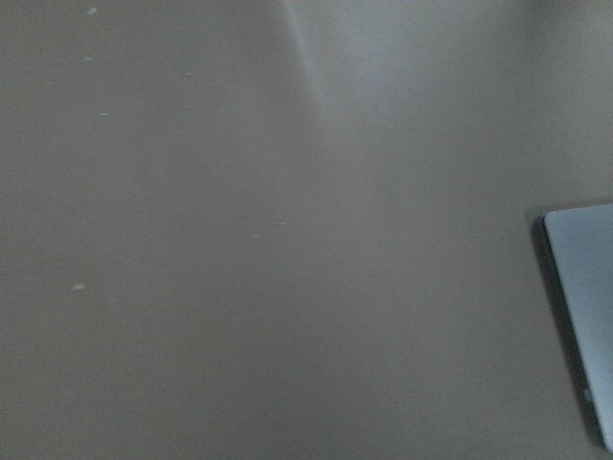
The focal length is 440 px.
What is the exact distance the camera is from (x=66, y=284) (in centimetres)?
31.8

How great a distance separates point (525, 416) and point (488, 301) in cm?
10.0

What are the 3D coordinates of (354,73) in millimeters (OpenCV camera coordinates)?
(43, -143, 400)

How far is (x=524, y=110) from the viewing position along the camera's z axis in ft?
1.421

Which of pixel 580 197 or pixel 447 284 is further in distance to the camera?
pixel 580 197

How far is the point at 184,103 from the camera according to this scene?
36.1 centimetres

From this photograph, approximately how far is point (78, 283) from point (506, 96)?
41.2cm

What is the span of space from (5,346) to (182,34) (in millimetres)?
273

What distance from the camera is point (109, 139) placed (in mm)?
343

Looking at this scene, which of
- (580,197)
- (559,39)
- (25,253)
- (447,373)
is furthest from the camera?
(559,39)

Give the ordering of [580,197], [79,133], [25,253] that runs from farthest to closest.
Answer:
[580,197] > [79,133] > [25,253]

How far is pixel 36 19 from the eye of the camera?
347 millimetres

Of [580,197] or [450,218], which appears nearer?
[450,218]

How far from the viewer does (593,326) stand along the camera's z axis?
0.394 m

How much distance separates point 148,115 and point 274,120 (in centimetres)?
10.0

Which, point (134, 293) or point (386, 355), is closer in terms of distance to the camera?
point (134, 293)

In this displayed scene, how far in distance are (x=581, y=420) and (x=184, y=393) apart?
1.103 ft

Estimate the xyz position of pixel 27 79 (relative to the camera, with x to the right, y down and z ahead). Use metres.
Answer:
(-0.213, -0.117, 0.337)

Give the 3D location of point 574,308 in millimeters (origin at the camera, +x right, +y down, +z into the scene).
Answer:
(238, 68, 394)

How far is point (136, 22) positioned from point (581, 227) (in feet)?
1.418

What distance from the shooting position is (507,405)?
14.65 inches

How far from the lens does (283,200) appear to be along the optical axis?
364mm

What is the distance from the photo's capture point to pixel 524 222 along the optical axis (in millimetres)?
409
